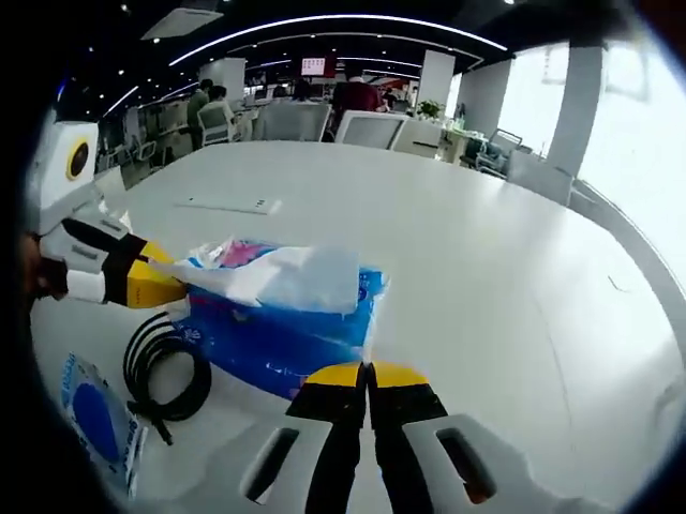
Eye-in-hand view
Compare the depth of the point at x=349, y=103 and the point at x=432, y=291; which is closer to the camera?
the point at x=432, y=291

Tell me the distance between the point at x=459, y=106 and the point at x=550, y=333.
5.8 meters

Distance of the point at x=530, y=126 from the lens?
2.2 meters

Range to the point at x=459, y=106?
4.1 meters

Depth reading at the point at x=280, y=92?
2.8 meters

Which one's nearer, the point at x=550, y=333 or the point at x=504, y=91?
the point at x=550, y=333

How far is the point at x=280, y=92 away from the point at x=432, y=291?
4.1 meters

